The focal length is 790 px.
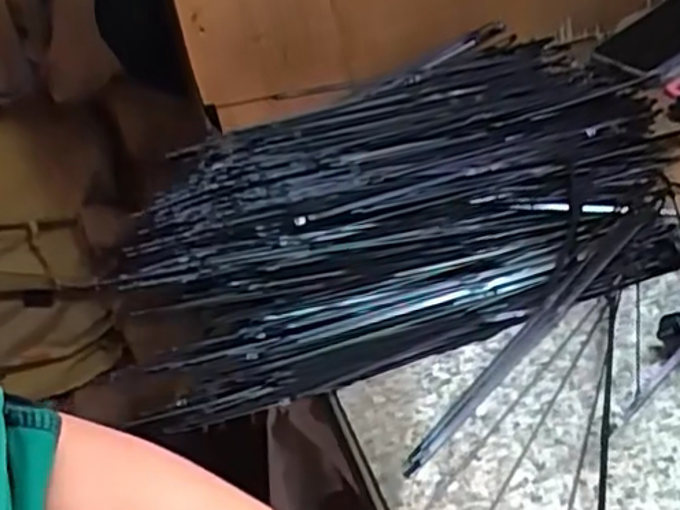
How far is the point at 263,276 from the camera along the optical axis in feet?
1.589

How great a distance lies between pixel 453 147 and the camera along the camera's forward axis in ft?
1.838

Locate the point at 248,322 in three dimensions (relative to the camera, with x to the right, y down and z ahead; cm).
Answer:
(-5.2, 3.9, 46.3)

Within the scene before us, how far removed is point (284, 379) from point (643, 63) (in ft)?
1.497

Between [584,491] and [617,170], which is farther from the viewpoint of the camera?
[617,170]

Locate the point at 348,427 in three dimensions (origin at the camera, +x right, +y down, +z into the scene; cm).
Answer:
(0.5, 8.7, 40.6)

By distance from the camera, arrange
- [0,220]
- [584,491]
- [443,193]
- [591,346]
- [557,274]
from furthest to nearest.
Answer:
[0,220]
[443,193]
[557,274]
[591,346]
[584,491]

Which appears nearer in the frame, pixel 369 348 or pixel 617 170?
pixel 369 348

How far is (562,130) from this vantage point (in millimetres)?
561

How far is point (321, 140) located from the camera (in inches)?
22.64

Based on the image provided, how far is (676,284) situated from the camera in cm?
44.9

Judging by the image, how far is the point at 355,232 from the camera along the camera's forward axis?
1.640 ft

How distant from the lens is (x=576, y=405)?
1.279 feet

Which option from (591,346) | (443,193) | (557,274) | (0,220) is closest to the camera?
(591,346)

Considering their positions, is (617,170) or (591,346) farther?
(617,170)

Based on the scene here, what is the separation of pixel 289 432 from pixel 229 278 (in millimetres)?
378

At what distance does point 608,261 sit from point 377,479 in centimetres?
19.1

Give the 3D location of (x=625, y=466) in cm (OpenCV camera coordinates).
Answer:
(13.0, 9.6, 35.6)

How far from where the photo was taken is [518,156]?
544 mm

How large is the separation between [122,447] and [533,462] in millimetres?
182

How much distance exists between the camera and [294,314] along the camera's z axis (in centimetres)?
46.5

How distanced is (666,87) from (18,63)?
794mm

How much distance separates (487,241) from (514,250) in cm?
1.8
